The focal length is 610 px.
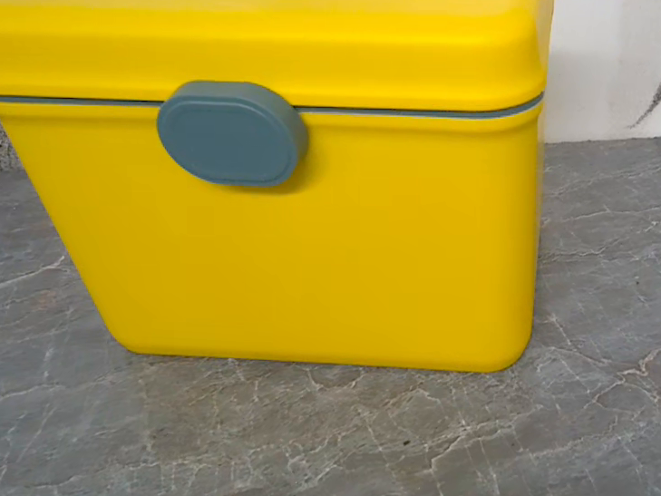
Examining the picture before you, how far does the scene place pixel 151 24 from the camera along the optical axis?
228 millimetres

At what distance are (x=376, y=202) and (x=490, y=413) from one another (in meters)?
0.10

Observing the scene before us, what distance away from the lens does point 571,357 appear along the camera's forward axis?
0.27 metres

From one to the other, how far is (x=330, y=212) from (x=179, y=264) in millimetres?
74

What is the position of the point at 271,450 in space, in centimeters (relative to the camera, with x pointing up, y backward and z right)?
(-7.7, -27.0, -2.0)

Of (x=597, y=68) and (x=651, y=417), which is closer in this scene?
(x=651, y=417)

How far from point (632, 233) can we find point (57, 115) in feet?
0.94

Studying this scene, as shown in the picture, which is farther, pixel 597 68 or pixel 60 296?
pixel 597 68

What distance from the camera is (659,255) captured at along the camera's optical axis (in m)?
0.32

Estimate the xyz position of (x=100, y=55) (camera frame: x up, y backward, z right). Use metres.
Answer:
(0.060, -0.235, -0.071)

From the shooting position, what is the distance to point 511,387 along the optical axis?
0.855 feet

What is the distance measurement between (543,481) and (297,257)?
126mm

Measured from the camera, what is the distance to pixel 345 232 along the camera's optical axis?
24.2 centimetres

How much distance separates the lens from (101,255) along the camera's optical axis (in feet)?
0.96

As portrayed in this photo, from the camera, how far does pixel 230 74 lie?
22.2 cm

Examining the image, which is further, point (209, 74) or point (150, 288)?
point (150, 288)

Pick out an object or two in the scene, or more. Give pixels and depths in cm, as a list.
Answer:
- closed yellow lidded box (312, 240): 24.9 cm

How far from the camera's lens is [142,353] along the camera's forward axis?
331mm
